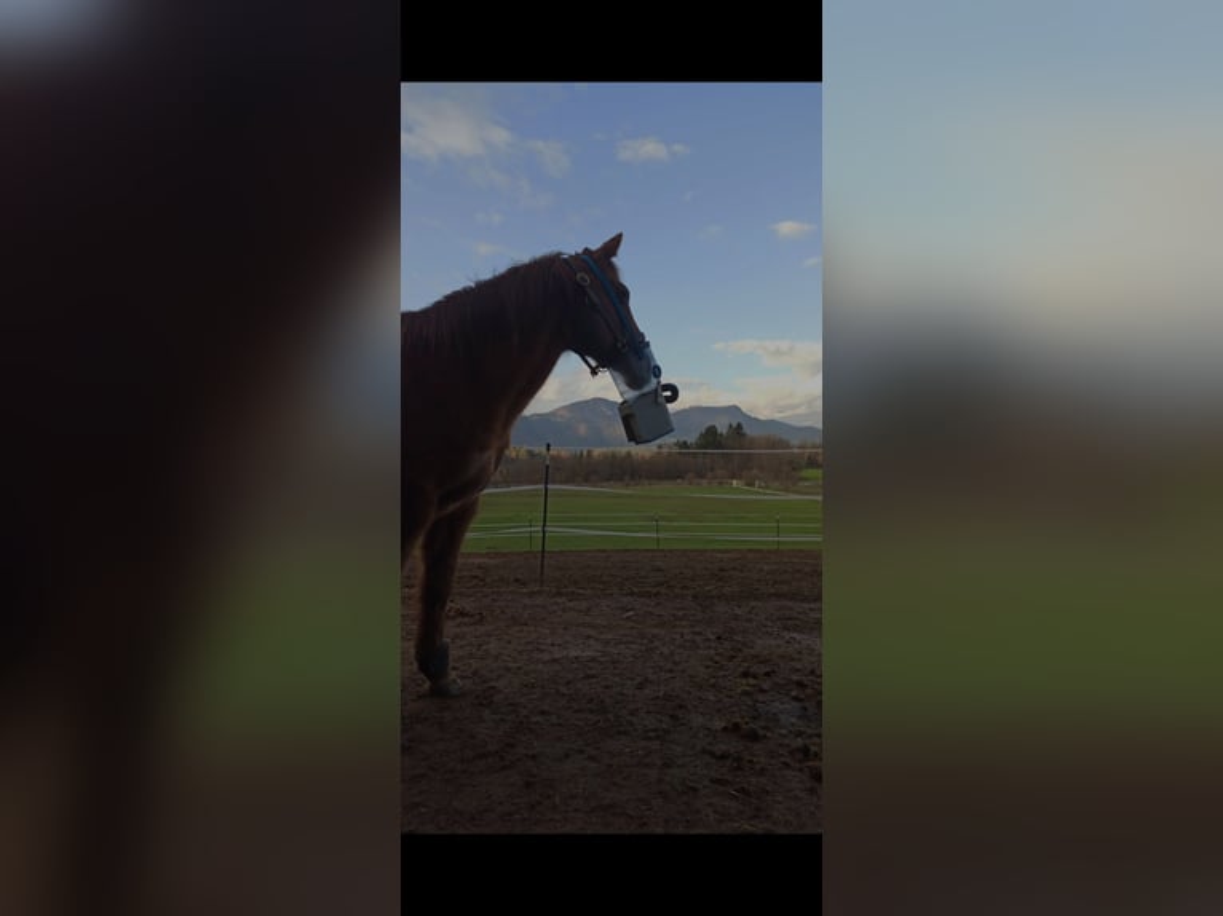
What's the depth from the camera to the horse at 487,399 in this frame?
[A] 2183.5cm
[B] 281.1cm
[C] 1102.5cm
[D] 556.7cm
[B]
